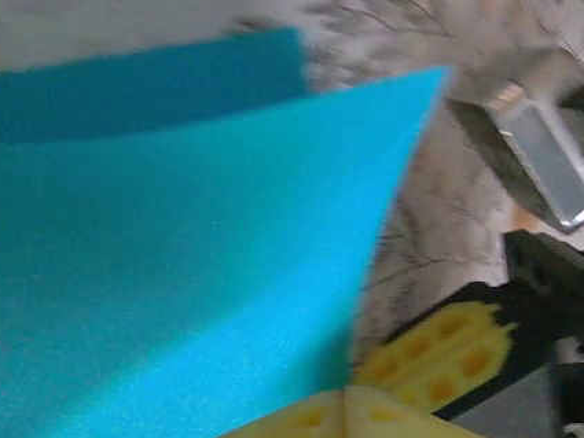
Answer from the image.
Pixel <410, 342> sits 16.0 cm from the camera.
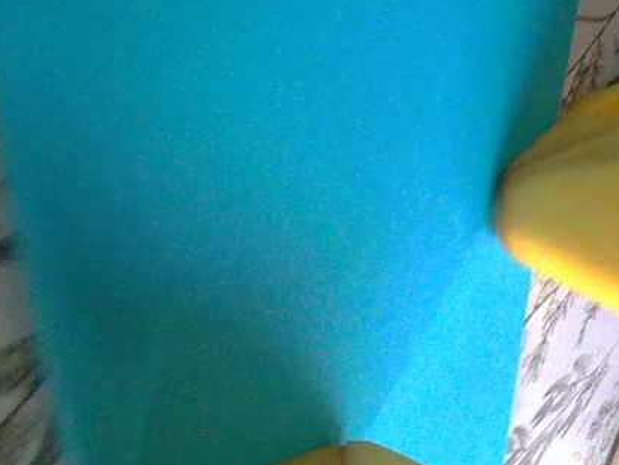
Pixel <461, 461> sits 13.0 cm from the camera.
